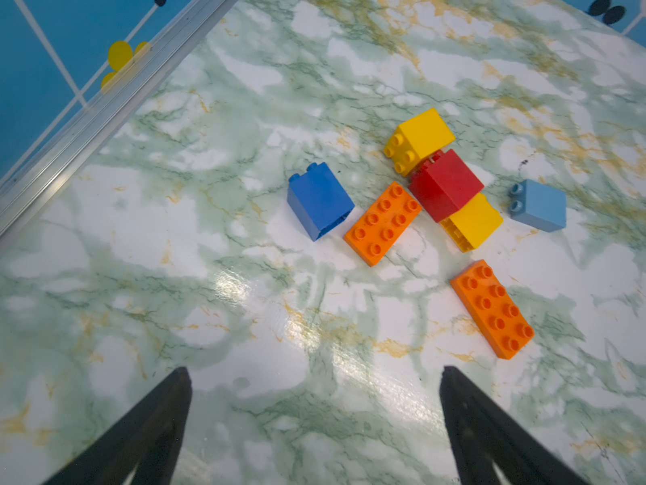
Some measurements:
Edge to edge, the yellow brick seen at <422, 135> spans 0.032 m.
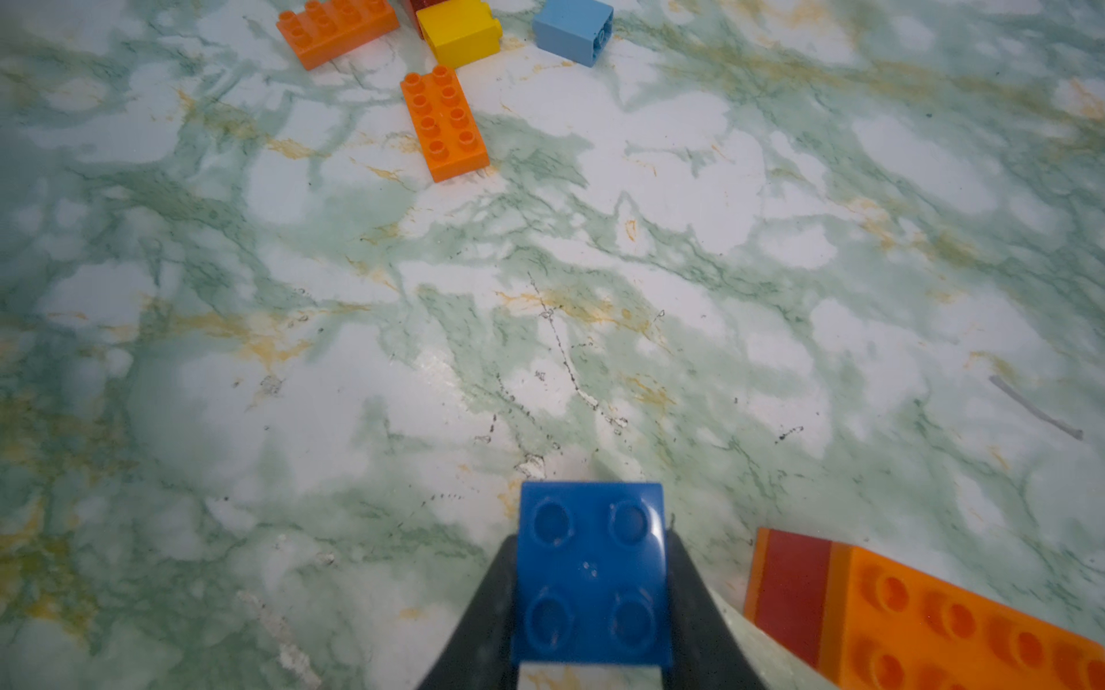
Edge to edge, the orange studded brick seen at <450, 140> spans 0.031 m.
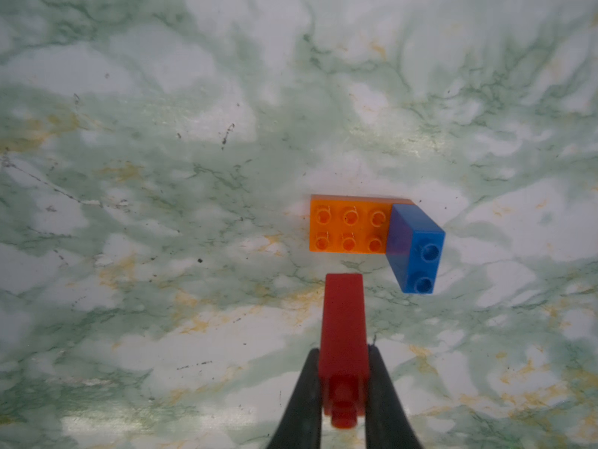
Edge to edge, the tall red plastic brick seen at <342, 348> spans 0.015 m.
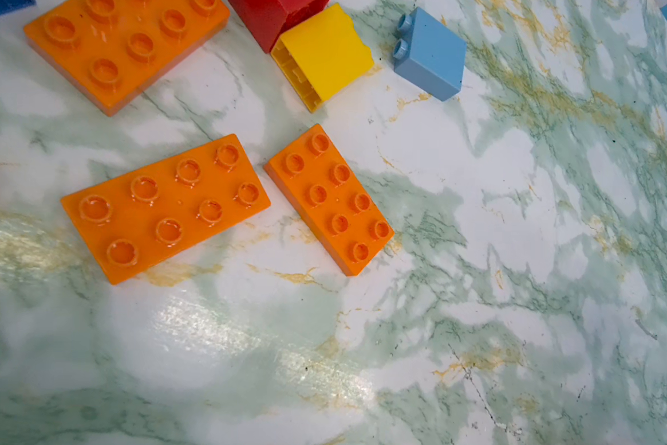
Edge to edge, the blue brick seen at <428, 54> spans 0.043 m.
